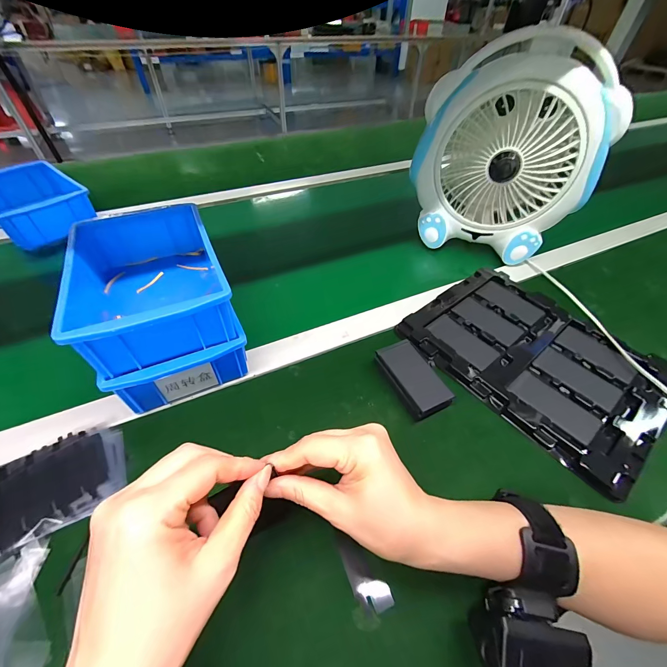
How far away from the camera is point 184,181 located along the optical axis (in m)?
0.690

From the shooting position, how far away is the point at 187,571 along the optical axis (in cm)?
15.2

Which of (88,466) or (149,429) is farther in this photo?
(149,429)

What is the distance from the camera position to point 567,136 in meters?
0.413

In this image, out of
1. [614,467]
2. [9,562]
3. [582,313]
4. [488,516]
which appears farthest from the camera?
[582,313]

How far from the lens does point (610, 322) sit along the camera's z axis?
0.594 metres

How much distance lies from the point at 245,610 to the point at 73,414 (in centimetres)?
24.7

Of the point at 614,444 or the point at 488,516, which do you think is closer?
the point at 488,516

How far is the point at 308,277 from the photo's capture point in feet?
2.439

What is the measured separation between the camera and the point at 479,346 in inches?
16.04

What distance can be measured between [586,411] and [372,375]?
0.772 ft

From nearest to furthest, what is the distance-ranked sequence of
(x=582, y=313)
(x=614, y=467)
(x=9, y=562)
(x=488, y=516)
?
(x=488, y=516) < (x=9, y=562) < (x=614, y=467) < (x=582, y=313)

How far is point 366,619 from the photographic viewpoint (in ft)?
0.750

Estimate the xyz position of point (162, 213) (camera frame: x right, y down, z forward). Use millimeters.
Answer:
(-209, -146, 386)

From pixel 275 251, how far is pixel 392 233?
26.8 cm

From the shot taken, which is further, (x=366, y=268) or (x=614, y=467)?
(x=366, y=268)

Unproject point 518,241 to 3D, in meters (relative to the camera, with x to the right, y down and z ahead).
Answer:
(0.302, -0.151, 0.517)

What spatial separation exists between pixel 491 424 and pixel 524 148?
376 millimetres

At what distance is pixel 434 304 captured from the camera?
449 mm

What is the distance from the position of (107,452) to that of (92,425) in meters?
0.037

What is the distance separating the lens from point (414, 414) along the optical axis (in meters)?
0.334

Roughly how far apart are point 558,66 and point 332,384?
47.9 cm

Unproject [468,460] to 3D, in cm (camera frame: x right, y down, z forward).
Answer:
(13.3, 12.5, 31.2)
